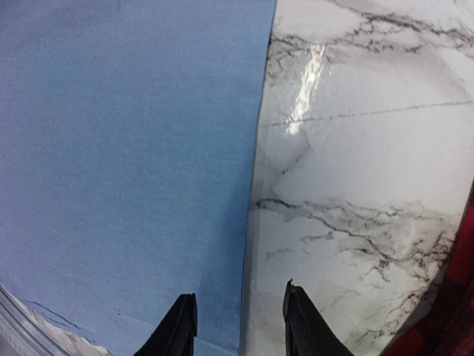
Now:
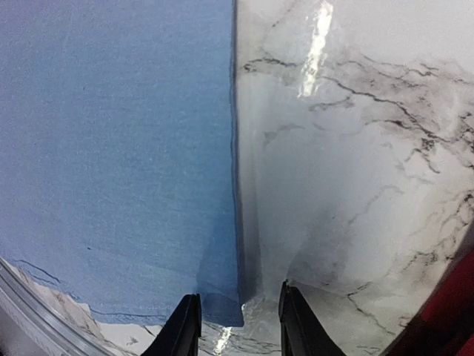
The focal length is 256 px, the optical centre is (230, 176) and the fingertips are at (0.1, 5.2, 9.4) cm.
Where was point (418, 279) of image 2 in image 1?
[368, 346]
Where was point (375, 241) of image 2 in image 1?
[337, 323]
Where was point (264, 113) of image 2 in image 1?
[267, 239]
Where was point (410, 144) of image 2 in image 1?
[370, 264]
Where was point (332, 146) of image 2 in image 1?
[314, 265]
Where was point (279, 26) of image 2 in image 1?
[288, 174]
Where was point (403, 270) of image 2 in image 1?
[357, 340]
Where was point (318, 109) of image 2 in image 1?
[307, 240]
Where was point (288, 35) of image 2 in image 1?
[294, 182]
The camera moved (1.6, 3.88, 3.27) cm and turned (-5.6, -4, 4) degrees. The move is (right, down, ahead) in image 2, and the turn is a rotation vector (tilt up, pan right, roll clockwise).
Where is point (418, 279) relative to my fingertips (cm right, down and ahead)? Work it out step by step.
In image 1: (368, 346)
Lens distortion: too large to triangulate
Estimated depth ≈ 8.0 cm
Right of the camera ≈ 7.7 cm
Down from the camera ≈ 4.3 cm
From the fingertips = (right, down, depth) - fingertips = (7.7, 4.3, 8.0) - (0.1, 5.2, 9.4) = (7.6, -0.9, -1.4) cm
Between the fingers? no
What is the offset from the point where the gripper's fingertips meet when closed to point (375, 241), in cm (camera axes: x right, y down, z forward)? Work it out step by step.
In image 1: (337, 323)
Lens distortion: too large to triangulate
Estimated depth ≈ 8.3 cm
Right of the camera ≈ 5.4 cm
Down from the camera ≈ 2.4 cm
From the fingertips = (right, down, depth) - fingertips = (5.4, 2.4, 8.3) - (0.1, 5.2, 9.4) = (5.3, -2.8, -1.1) cm
Between the fingers? no
